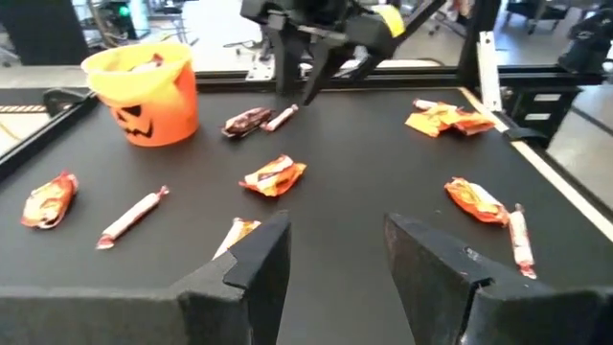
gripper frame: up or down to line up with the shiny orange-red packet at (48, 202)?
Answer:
It's down in the gripper's frame.
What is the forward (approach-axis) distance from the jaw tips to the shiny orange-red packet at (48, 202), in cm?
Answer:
About 20.9 centimeters, forward only.
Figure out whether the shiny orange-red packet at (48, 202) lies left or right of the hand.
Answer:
From what I can see, left.
